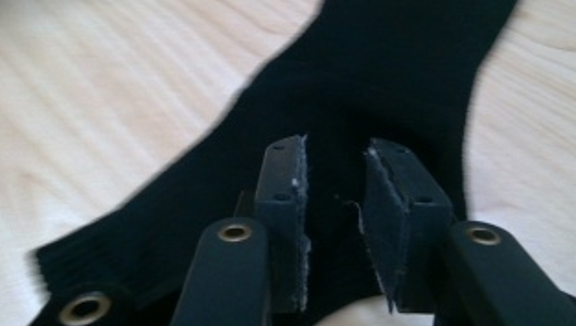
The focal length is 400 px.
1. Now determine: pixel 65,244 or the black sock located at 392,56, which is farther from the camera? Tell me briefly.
The black sock located at 392,56, I'd say.
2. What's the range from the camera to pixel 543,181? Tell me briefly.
Approximately 15.3 centimeters.
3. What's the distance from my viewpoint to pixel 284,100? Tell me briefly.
Roughly 16.9 centimeters.
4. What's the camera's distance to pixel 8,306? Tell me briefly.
Somewhere near 14.6 centimeters.
